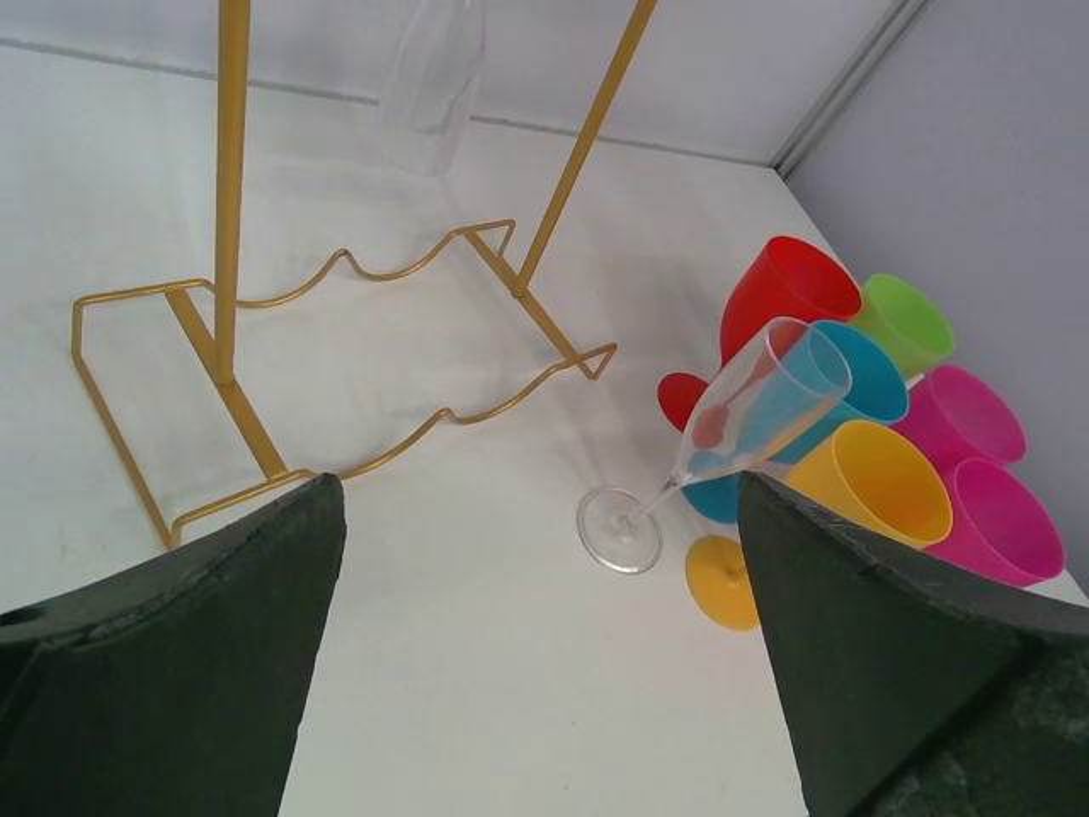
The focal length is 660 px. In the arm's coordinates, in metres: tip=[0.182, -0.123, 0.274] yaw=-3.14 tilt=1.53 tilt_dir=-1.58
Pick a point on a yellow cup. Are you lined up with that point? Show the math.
Yellow cup: pixel (868, 475)
Spot straight below the gripper: (348, 731)
Gap right in the picture: about 0.277 m
Gap up in the picture: about 0.145 m
Picture right, in the arm's axes = (cos(yaw), sin(yaw)) = (cos(-3.14), sin(-3.14)) = (-1.000, -0.002)
Picture up, in the arm's axes = (-sin(yaw), cos(yaw)) = (0.002, -1.000)
Move = gap right * picture right + gap up * picture up = 0.277 * (-1.000, -0.002) + 0.145 * (0.002, -1.000) = (-0.277, -0.146) m
Goal = tip + move = (0.182, -0.123) + (-0.277, -0.146) = (-0.095, -0.269) m
Distance to move = sqrt((-0.277)^2 + (-0.146)^2) = 0.313 m
Lined up (within 0.02 m)? 0.313 >= 0.02, so no
